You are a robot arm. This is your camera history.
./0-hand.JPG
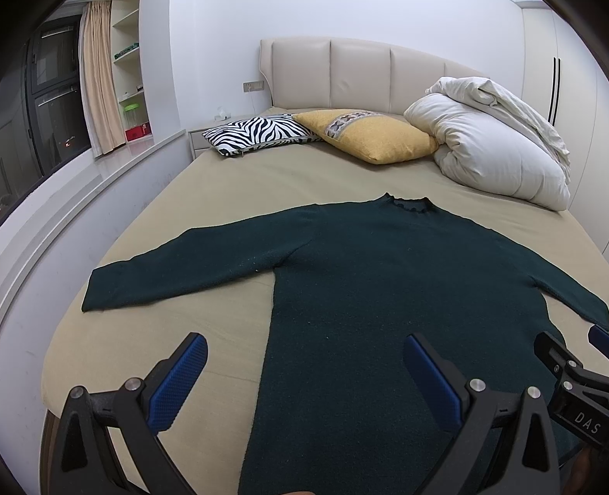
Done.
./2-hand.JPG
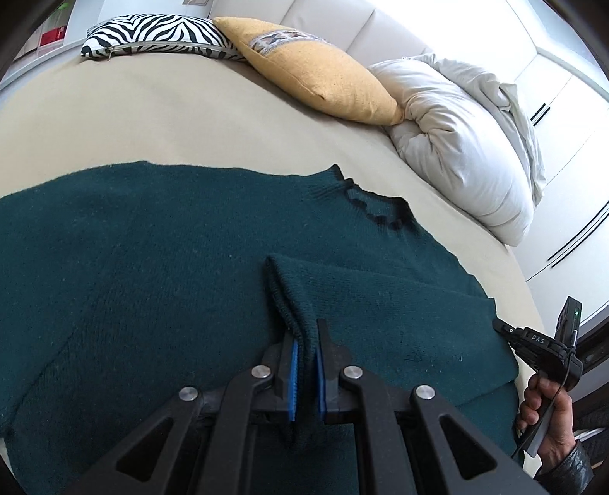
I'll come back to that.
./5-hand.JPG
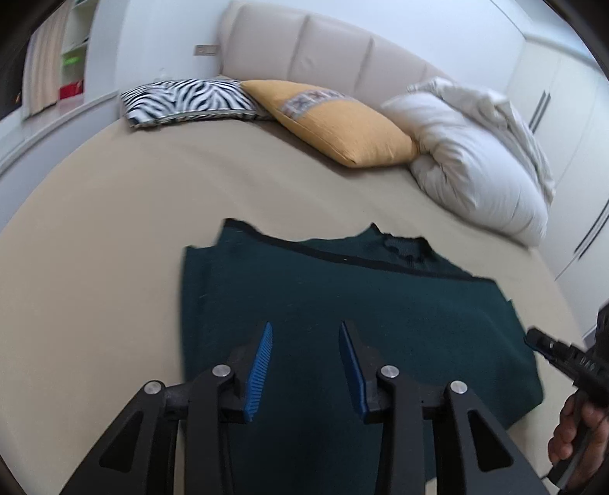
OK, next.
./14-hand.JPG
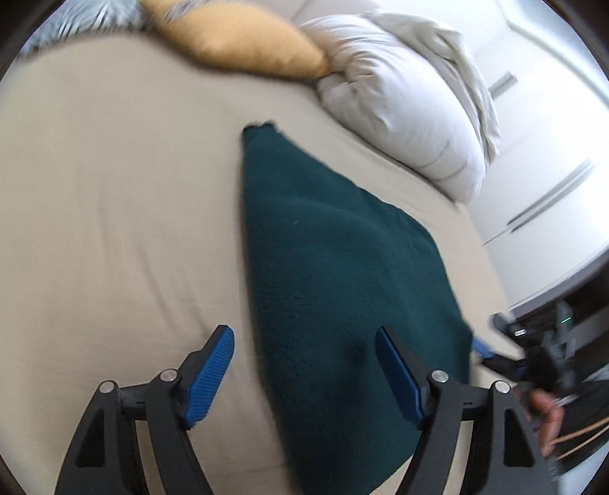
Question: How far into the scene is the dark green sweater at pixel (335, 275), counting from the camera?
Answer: The dark green sweater at pixel (335, 275) sits about 13.7cm away.

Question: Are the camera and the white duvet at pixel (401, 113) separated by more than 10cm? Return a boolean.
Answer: true

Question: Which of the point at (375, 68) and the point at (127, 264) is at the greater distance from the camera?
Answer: The point at (375, 68) is farther.

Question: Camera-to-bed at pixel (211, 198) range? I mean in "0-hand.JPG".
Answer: The camera is 47.8cm from the bed at pixel (211, 198).

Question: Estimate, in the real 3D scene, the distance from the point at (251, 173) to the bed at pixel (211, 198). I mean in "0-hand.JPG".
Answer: Roughly 14.2cm.

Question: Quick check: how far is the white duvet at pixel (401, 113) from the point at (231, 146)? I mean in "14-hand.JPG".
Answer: Somewhere around 31.8cm.

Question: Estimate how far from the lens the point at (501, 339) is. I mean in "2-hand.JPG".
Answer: The depth is 23.0cm.

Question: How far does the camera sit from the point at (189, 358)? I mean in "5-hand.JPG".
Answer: 12.8cm or so.

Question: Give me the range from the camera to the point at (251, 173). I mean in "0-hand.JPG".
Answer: Maybe 57.3cm.

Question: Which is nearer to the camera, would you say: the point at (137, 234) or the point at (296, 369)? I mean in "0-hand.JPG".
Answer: The point at (296, 369) sits closer.

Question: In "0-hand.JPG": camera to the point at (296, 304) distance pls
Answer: About 26.8cm from the camera.

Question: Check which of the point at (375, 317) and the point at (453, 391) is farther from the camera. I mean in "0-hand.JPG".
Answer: The point at (375, 317) is farther.

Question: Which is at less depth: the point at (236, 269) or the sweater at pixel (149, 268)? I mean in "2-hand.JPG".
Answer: The sweater at pixel (149, 268) is nearer the lens.

